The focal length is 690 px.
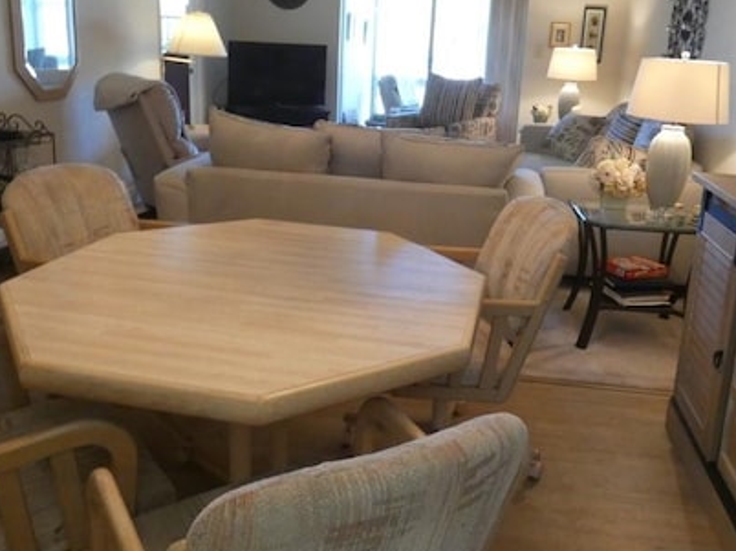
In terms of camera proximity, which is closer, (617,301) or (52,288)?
(52,288)

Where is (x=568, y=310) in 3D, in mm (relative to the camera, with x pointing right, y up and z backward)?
(997, -167, -3440)

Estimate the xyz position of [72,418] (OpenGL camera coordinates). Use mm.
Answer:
(-653, -311, -1586)

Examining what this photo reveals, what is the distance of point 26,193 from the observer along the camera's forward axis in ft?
6.64

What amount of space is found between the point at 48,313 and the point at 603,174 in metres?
2.55

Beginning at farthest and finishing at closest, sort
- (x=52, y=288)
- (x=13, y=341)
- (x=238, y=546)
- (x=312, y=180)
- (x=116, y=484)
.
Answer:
(x=312, y=180) → (x=52, y=288) → (x=13, y=341) → (x=116, y=484) → (x=238, y=546)

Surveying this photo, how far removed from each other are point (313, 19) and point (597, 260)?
16.4 ft

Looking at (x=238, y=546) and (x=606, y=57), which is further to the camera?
(x=606, y=57)

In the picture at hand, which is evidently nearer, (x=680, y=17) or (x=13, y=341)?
(x=13, y=341)

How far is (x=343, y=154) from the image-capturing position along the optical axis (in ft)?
9.80

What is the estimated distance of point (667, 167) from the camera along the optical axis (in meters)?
3.05

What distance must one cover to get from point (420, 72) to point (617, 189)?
4442 mm

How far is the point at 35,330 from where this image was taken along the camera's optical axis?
141cm

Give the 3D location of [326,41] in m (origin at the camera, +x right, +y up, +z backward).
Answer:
(-0.43, 2.44, -7.02)

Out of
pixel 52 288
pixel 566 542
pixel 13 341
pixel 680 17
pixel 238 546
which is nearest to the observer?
pixel 238 546

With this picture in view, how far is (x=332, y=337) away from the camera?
1.43m

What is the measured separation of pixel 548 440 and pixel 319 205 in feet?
4.24

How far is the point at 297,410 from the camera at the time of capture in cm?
122

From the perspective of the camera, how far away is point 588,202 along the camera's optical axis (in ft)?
10.9

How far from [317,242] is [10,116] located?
8.86 feet

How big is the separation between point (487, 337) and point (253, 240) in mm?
745

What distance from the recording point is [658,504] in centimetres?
211

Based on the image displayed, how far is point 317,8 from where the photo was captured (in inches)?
274
